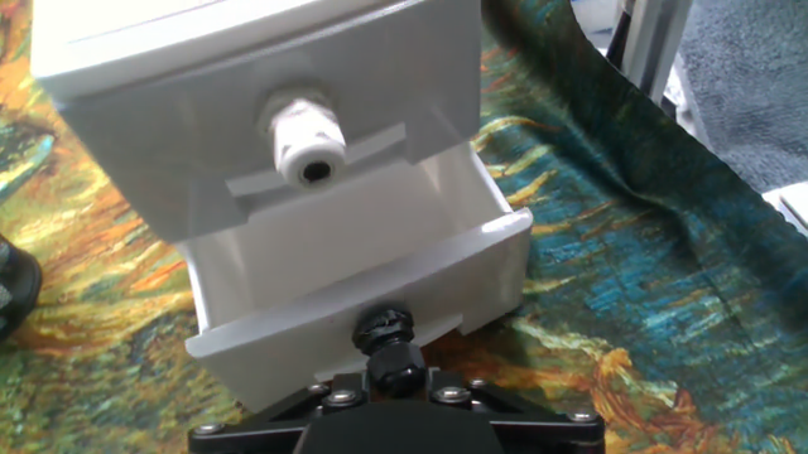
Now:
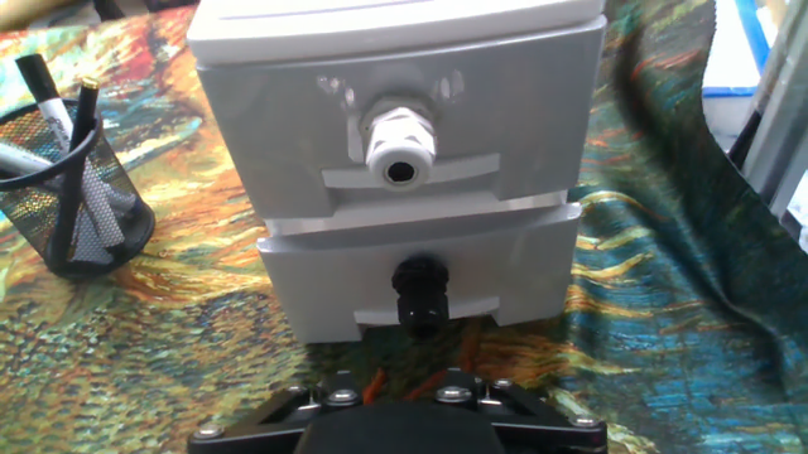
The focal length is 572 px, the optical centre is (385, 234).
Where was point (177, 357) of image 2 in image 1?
[122, 403]
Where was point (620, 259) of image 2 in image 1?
[528, 180]
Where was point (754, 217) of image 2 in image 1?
[641, 111]
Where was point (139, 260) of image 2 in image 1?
[38, 313]
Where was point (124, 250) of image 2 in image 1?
[16, 308]
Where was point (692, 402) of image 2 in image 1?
[627, 293]
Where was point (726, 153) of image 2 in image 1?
[605, 55]
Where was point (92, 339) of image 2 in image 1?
[17, 415]
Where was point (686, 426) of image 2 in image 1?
[628, 317]
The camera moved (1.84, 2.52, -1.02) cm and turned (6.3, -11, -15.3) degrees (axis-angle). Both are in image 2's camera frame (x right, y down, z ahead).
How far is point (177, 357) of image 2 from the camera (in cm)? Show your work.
Same point in image 1: (122, 403)
Lens distortion: too large to triangulate
Estimated depth ≈ 37.2 cm
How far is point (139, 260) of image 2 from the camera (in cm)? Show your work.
Same point in image 1: (38, 313)
Lens distortion: too large to triangulate
Estimated depth ≈ 43.5 cm
